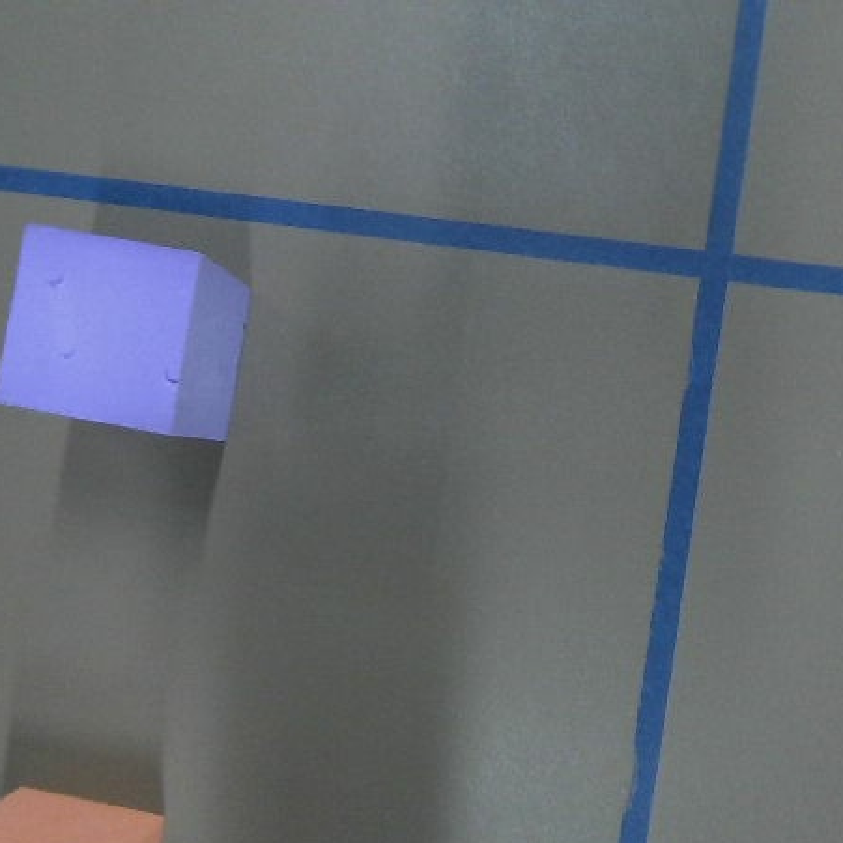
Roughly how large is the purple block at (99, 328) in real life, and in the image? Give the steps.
True size: about 8.3 cm
Opposite edges: (9, 313), (239, 353)
Apparent size = sqrt((239 - 9)^2 + (353 - 313)^2) = 233 px
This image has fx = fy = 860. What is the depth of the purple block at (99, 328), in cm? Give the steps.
Depth = focal length * true size / apparent size = 860 * 8.3 / 233 = 30.6 cm
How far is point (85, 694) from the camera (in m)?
0.35
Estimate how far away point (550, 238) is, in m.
0.34
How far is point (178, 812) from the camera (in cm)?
34.3
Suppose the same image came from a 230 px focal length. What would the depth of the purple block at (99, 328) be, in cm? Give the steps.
Depth = focal length * true size / apparent size = 230 * 8.3 / 233 = 8.2 cm
